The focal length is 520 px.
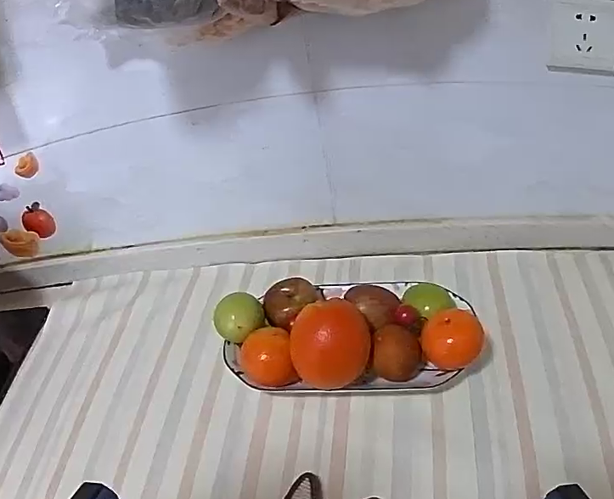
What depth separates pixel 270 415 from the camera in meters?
0.520

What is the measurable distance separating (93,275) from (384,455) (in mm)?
540

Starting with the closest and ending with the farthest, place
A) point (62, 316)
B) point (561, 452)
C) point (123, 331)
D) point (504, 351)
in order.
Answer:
point (561, 452) < point (504, 351) < point (123, 331) < point (62, 316)

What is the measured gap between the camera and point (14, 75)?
0.591 meters

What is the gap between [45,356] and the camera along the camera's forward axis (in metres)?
0.652

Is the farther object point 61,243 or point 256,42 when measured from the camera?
point 61,243

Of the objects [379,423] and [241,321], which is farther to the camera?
[241,321]

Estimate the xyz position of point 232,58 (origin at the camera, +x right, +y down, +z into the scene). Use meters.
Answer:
(-0.086, -0.222, 0.572)

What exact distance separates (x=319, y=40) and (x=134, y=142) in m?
0.269

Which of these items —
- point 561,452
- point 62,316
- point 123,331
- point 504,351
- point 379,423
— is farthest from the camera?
point 62,316

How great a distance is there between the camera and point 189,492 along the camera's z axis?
1.500ft

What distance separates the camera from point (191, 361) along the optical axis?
0.601 meters

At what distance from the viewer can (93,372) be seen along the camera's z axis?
613 millimetres

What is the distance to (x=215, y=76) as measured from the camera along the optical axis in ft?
1.931

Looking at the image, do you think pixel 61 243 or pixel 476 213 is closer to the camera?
pixel 476 213

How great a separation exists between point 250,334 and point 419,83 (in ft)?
1.105

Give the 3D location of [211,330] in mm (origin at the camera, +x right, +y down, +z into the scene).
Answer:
(-120, 99, 639)

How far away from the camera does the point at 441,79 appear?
1.851 ft

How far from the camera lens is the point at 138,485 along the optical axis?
18.49 inches

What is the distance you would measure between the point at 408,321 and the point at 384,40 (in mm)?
307

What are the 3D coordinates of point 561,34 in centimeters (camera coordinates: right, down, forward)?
(27.5, -25.2, 50.2)

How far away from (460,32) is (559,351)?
1.205 feet

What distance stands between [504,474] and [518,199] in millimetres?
366
